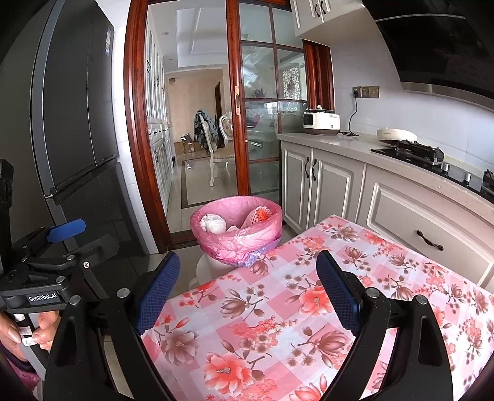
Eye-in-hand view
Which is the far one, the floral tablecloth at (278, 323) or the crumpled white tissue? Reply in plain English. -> The crumpled white tissue, by depth.
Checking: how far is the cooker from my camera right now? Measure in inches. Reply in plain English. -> It's about 45.6 in away.
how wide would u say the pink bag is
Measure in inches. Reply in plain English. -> 9.0 in
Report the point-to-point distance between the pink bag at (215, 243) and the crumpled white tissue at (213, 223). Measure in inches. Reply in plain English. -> Close to 3.5 in.
